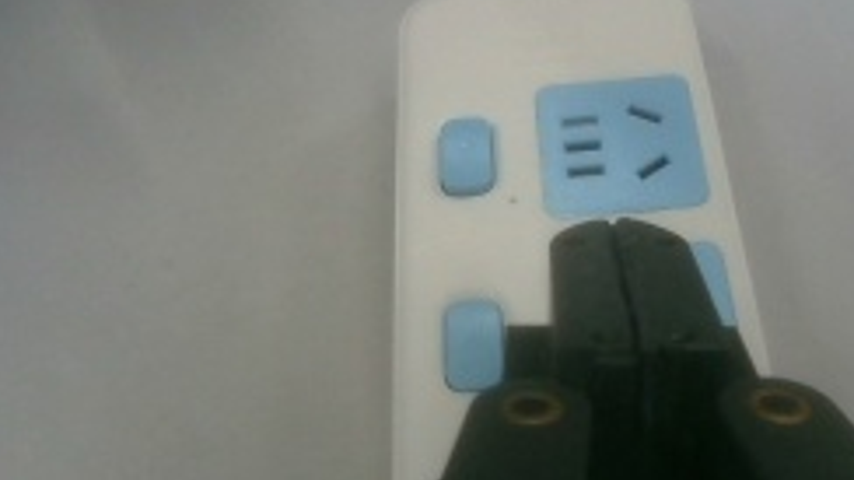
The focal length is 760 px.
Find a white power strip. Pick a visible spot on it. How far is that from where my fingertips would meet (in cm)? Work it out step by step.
Where the fingertips would meet: at (604, 289), depth ≈ 11.2 cm
White power strip: at (558, 134), depth ≈ 16.4 cm
Forward = object depth - fingertip depth = 16.4 - 11.2 = 5.2 cm
Right of the fingertips ≈ -0.6 cm
Down from the fingertips ≈ -2.9 cm
Straight-line distance = √(forward² + right² + down²) = √(5.2² + (-0.6)² + (-2.9)²) = 6.0 cm
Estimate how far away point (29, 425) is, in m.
0.17
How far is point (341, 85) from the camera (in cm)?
21.0
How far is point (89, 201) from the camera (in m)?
0.20
